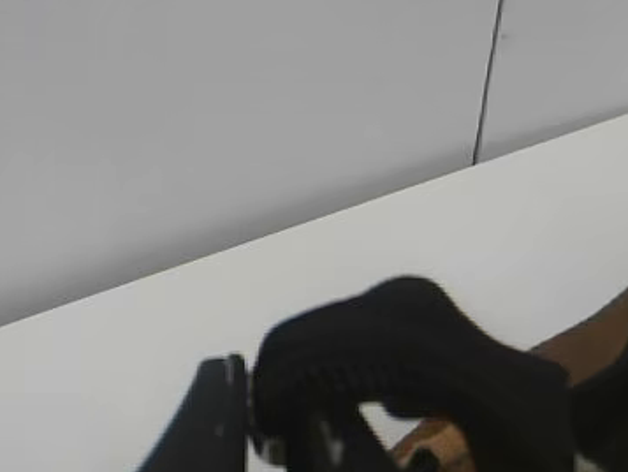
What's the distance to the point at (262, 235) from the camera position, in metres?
0.564 metres

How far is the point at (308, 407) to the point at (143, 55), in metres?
0.364 metres

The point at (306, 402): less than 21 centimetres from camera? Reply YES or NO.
YES

